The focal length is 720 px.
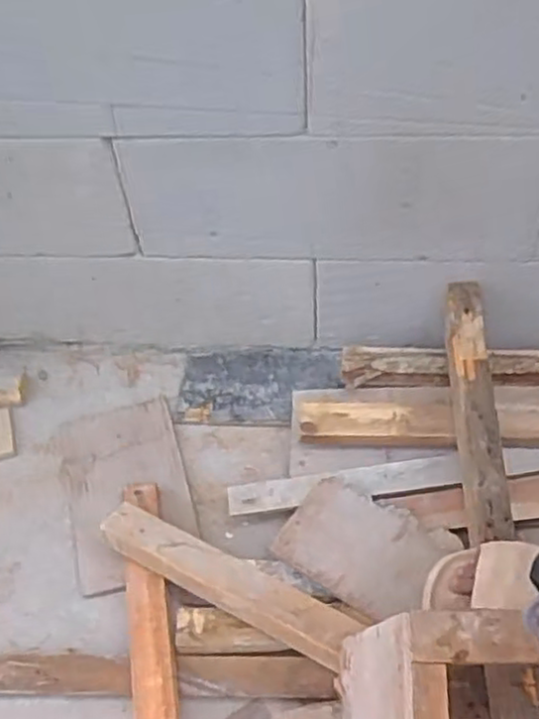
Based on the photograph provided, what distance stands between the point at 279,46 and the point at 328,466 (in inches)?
23.47

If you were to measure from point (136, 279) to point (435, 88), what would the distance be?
1.817 feet

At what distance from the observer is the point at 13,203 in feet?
3.937

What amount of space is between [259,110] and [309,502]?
1.777 feet

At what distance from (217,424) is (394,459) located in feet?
1.053

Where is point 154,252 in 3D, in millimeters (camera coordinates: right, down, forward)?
(-186, -156, 1229)

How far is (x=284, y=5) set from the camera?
0.936m

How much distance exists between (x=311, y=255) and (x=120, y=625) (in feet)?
2.131

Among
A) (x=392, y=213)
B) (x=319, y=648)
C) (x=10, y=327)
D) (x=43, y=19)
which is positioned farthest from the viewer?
(x=10, y=327)

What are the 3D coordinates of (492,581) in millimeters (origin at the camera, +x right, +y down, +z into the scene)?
(272, 271, 828)

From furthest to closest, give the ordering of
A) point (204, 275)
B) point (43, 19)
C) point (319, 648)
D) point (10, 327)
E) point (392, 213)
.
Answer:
1. point (10, 327)
2. point (204, 275)
3. point (392, 213)
4. point (43, 19)
5. point (319, 648)

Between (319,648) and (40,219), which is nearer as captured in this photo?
(319,648)

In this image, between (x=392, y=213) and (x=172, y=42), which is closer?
(x=172, y=42)

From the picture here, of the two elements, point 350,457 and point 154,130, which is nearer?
point 154,130

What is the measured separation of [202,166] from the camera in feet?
3.639

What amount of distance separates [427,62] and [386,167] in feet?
0.472

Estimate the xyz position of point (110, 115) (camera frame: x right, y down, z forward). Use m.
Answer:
(-0.215, -0.310, 1.074)

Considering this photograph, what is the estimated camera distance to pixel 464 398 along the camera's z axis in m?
1.064

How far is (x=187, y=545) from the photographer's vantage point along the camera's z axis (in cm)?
102.5

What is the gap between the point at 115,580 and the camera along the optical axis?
3.617 ft

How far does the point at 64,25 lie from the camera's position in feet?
3.263

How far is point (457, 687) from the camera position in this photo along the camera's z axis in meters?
0.882

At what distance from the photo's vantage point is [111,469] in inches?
48.42
